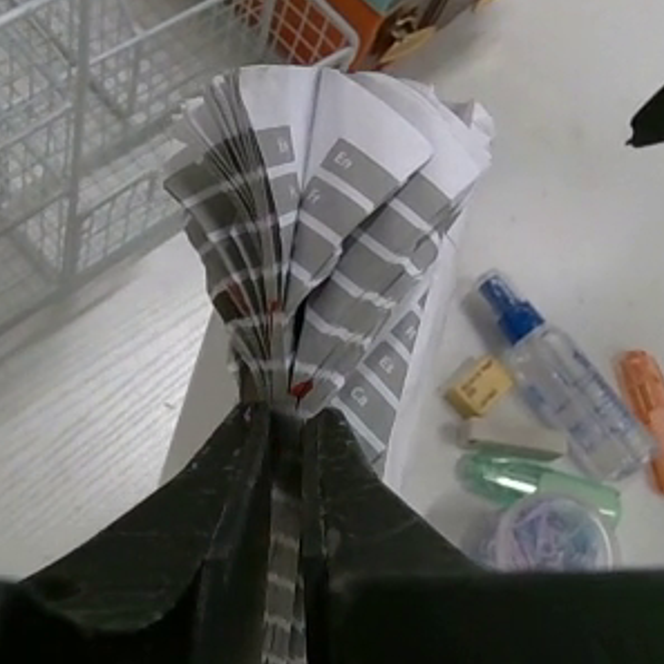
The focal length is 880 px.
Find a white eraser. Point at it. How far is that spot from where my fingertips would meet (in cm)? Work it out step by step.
Where the fingertips would meet: at (285, 423), depth ≈ 14.9 cm
White eraser: at (508, 437), depth ≈ 45.2 cm
Ahead = object depth - fingertip depth = 45.2 - 14.9 = 30.3 cm
Right of the fingertips ≈ 10.3 cm
Down from the fingertips ≈ 4.0 cm
Total distance = sqrt(ahead^2 + right^2 + down^2) = sqrt(30.3^2 + 10.3^2 + 4.0^2) = 32.3 cm
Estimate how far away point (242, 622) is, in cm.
9.3
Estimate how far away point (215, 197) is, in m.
0.14
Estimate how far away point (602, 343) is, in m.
0.51
